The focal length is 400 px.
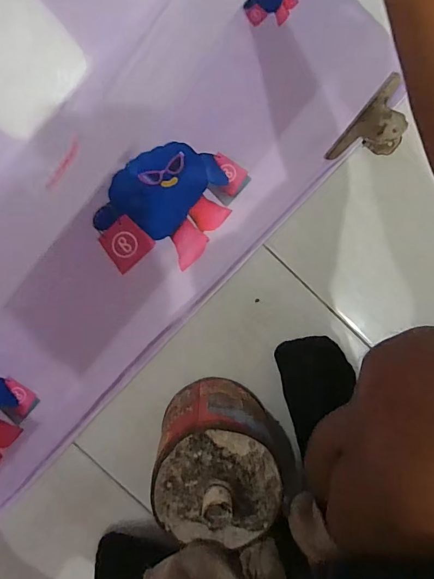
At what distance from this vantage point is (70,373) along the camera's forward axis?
1.885 feet

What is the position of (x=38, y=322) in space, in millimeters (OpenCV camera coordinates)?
(-253, 47, 571)

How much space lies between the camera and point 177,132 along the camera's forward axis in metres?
0.560

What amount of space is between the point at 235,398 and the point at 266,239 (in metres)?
0.218

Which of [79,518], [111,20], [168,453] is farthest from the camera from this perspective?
[79,518]

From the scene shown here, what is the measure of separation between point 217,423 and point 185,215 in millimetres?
278

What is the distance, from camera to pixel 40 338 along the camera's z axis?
0.571 m

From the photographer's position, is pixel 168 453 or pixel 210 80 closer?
pixel 168 453

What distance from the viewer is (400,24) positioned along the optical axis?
29.3 cm

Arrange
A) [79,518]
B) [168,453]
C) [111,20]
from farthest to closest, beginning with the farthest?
[79,518] → [111,20] → [168,453]

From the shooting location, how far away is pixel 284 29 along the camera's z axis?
1.742ft

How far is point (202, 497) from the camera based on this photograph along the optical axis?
43.2 centimetres

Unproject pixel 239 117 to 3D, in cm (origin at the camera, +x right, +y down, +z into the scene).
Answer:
(3.1, -23.4, 54.6)

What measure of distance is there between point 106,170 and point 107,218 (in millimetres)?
67

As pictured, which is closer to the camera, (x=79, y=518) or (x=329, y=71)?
(x=329, y=71)

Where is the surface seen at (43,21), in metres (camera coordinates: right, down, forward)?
(-0.227, -0.350, 0.524)

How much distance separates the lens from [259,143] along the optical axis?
547 millimetres

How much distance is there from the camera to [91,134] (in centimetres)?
55.3

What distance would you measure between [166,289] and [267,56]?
0.337 metres

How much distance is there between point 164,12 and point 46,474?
26.11 inches

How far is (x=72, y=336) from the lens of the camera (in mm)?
572

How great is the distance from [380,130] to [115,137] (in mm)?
356

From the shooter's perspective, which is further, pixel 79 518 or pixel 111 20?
pixel 79 518
